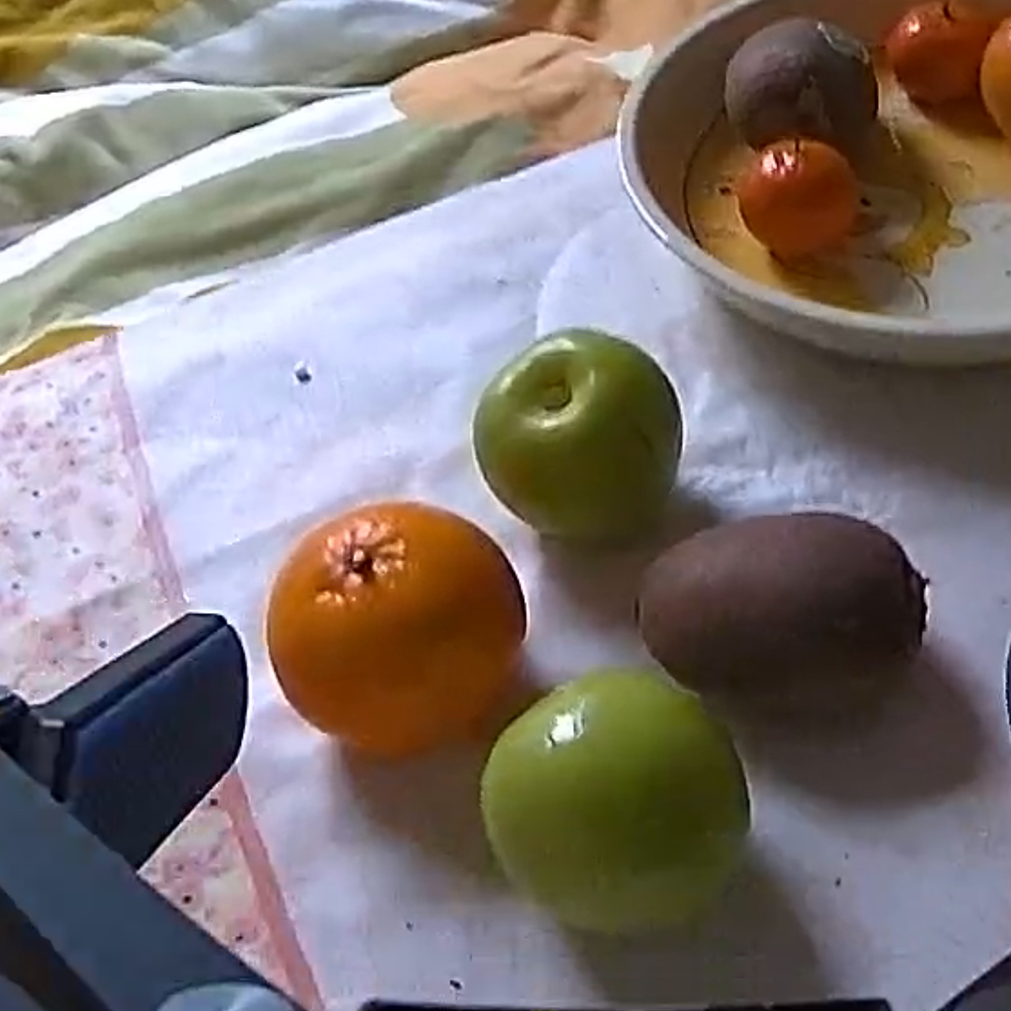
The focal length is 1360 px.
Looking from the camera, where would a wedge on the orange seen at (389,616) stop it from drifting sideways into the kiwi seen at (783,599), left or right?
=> Right
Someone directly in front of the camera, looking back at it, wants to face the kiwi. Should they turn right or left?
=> Left
